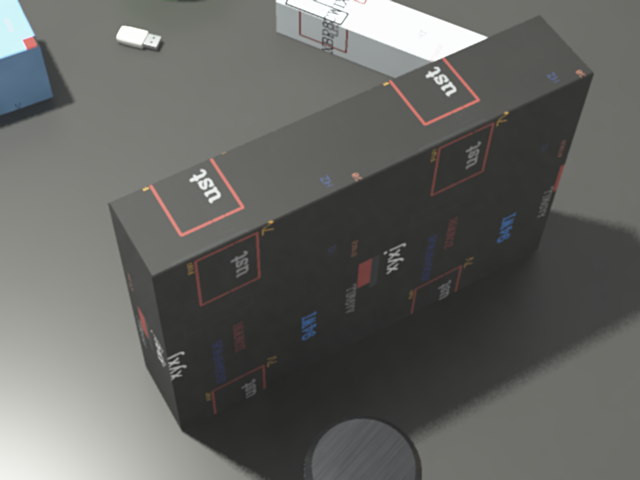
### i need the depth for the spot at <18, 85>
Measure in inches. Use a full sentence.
The spot at <18, 85> lies at roughly 36.2 inches from the camera.

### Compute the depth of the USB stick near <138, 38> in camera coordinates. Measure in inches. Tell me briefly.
The depth at the USB stick near <138, 38> is 38.3 inches.

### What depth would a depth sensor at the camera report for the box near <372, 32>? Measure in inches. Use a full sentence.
The distance between the lens and the box near <372, 32> is 37.1 inches.

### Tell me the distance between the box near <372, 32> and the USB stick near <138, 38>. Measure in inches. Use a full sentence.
The distance from the box near <372, 32> to the USB stick near <138, 38> is 7.8 inches.

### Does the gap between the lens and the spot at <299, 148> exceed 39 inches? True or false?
false

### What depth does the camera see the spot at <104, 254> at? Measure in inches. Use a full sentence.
The distance from the camera to the spot at <104, 254> is 34.1 inches.

